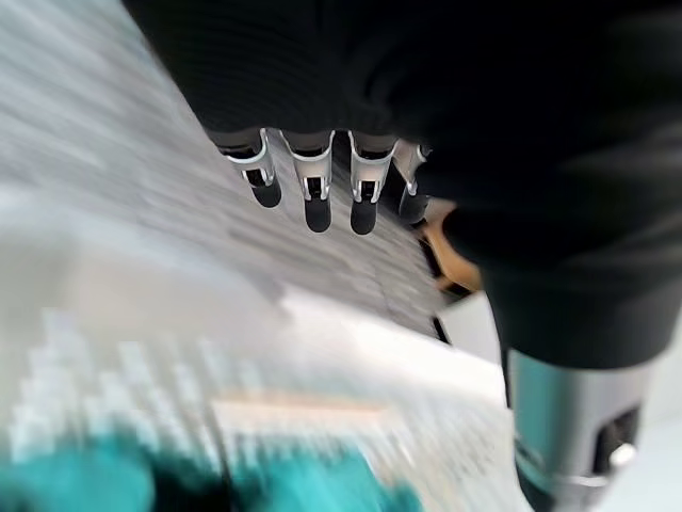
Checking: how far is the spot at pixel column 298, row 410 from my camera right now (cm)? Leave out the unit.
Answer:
17.6
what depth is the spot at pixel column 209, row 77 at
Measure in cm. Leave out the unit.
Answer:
6.8
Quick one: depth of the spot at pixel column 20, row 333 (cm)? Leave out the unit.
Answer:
11.7
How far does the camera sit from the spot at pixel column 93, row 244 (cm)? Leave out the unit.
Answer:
14.7
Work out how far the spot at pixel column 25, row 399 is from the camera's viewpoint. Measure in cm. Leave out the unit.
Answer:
10.2
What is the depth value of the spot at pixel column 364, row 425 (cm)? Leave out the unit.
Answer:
21.1
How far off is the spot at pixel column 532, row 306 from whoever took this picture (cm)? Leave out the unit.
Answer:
5.7
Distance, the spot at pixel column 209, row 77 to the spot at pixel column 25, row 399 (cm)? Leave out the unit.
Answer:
11.1
